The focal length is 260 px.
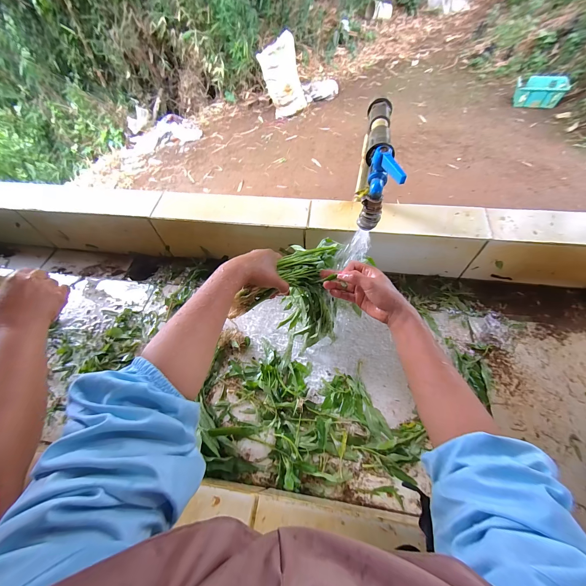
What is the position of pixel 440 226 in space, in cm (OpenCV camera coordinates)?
(33.3, -15.1, 59.9)

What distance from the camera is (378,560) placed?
21.0cm

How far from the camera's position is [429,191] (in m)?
2.071

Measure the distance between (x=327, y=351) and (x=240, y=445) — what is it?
0.253m

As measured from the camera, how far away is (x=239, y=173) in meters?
2.338

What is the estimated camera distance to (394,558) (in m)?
0.207

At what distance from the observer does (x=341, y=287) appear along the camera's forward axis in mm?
450

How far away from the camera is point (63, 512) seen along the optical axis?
0.529ft

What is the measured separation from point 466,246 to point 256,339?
1.679ft

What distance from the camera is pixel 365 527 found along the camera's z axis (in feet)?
1.048

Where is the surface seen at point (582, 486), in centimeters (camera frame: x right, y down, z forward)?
(47.4, 31.7, 43.7)

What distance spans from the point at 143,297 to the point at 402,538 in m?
0.689

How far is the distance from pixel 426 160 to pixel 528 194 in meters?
0.750

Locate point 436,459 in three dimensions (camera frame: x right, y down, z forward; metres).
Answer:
(0.161, 0.188, 0.299)

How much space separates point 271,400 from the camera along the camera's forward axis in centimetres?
52.3

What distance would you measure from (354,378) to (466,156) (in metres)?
2.446

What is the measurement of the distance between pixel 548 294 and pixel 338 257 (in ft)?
1.856

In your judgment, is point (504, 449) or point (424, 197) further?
point (424, 197)

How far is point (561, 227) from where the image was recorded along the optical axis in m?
0.556

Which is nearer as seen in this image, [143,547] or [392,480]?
[143,547]

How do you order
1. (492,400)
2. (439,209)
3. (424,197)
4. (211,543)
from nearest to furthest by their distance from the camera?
(211,543), (492,400), (439,209), (424,197)

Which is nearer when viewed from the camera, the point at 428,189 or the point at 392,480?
the point at 392,480

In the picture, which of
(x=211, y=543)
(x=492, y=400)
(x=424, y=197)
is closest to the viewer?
(x=211, y=543)
